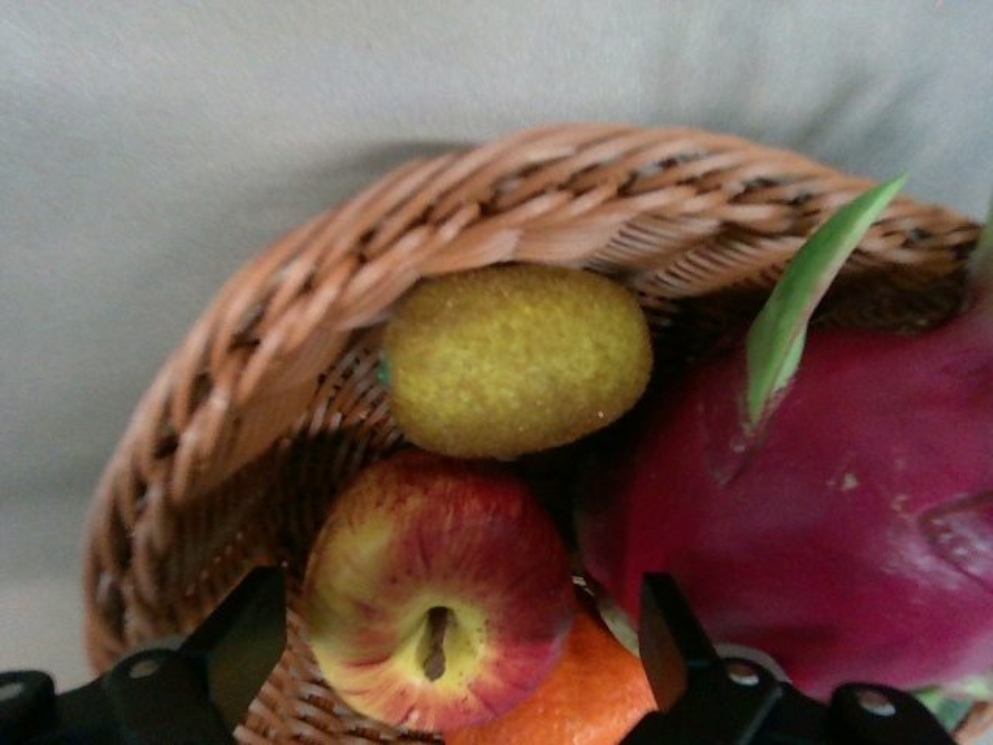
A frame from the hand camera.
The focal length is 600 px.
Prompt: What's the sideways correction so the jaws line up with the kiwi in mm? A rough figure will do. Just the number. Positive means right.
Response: 14

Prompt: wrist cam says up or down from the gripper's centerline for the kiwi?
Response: up

